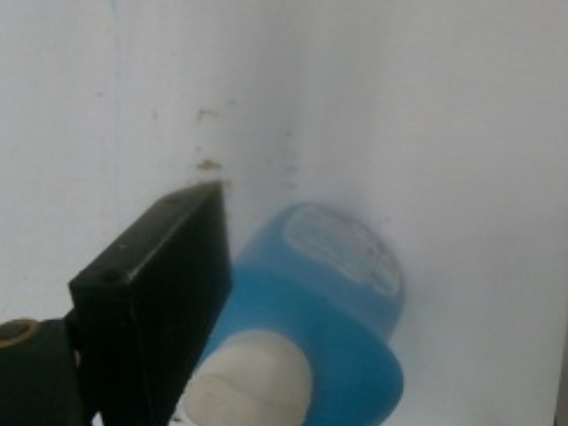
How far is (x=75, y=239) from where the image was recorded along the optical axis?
14.42 inches

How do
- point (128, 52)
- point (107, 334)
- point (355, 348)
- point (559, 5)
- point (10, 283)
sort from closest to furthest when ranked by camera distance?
point (107, 334) < point (355, 348) < point (559, 5) < point (128, 52) < point (10, 283)

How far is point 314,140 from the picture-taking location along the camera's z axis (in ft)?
1.05

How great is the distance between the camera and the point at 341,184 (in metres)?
0.32

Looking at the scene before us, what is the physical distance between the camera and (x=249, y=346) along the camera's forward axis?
14.9cm

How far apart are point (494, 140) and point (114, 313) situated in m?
0.28

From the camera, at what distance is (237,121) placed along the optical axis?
32.8cm

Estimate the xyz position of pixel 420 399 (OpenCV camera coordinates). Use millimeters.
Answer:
(92, 126, 333)

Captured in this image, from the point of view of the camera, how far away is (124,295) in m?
0.07

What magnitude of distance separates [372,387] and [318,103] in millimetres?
192

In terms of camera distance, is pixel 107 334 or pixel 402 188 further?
pixel 402 188

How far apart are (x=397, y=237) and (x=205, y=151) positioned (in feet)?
0.45

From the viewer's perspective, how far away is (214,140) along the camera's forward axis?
33.3 cm

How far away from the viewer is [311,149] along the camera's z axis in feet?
1.05

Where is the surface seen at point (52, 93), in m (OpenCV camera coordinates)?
(-0.150, -0.079, 0.352)

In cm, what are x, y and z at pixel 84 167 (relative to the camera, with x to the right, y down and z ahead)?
(-13.0, -3.0, 35.6)

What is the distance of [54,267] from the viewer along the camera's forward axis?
373 millimetres

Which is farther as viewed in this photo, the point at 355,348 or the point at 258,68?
the point at 258,68

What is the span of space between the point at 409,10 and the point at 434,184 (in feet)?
0.35

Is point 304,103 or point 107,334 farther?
point 304,103

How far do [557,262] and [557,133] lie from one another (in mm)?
82

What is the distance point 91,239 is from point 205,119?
11.5 cm

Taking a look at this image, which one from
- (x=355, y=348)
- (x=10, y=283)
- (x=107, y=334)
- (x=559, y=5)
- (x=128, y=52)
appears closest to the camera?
(x=107, y=334)
